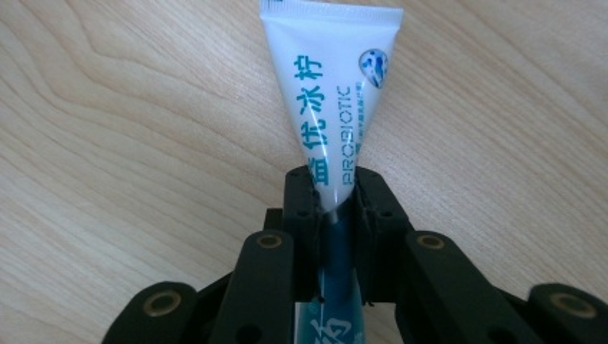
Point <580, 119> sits 12.3cm from the camera.
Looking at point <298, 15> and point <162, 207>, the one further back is point <162, 207>.
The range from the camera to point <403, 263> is 7.1cm.
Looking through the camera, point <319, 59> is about 7.8cm away.
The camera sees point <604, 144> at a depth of 12.2cm.
